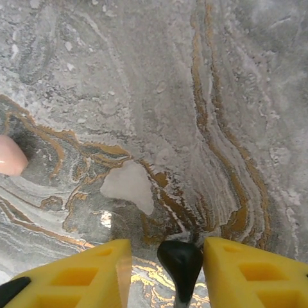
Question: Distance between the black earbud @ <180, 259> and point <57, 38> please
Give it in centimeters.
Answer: About 8.8 centimeters, straight-line.

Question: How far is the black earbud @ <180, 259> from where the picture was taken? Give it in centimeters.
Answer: The black earbud @ <180, 259> sits about 8.6 centimeters away.

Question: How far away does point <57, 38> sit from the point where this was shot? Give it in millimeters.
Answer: 88 millimeters or so.

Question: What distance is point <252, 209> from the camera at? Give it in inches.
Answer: Roughly 3.4 inches.

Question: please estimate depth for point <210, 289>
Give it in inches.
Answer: About 3.3 inches from the camera.

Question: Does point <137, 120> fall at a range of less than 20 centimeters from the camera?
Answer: yes

